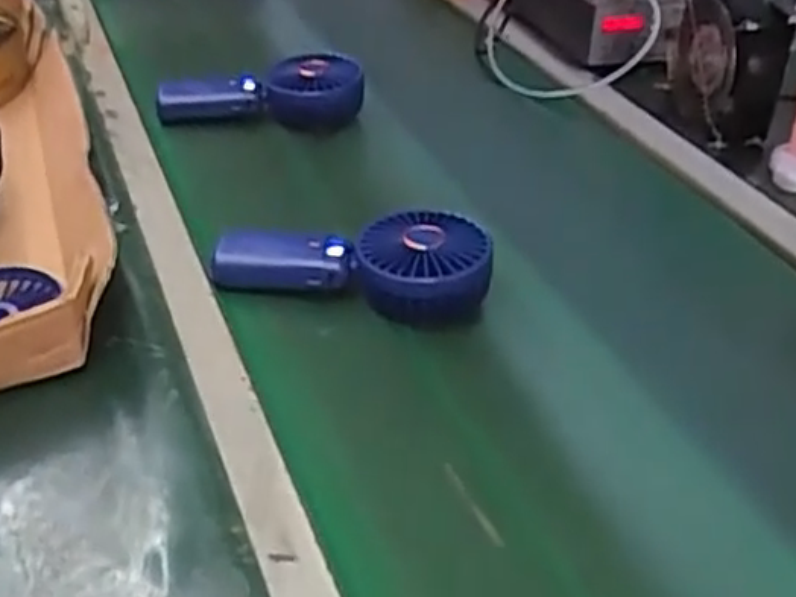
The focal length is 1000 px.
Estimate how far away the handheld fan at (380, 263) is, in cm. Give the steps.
Opposite edges: (210, 268), (492, 268)
Physical size ≈ 19.2 cm
Size in the image = 492 − 210 = 282 px
Depth = focal length × physical size / size in the image = 1000 × 19.2 / 282 = 68.1 cm
